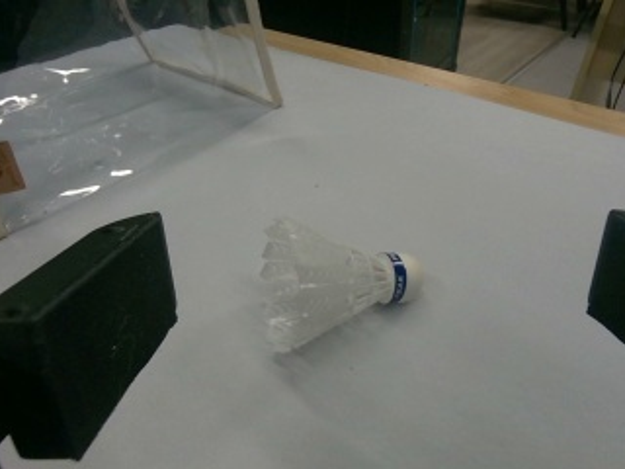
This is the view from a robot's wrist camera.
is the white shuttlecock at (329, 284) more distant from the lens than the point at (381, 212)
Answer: No
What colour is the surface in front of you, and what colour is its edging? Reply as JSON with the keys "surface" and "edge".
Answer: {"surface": "light grey", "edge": "light wood brown"}
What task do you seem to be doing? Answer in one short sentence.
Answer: I seem to be reaching to pick up a shuttlecock.
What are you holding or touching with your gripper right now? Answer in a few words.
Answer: Nothing, the gripper is open.
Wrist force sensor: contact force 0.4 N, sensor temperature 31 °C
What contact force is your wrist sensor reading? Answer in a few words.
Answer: 0.4 N
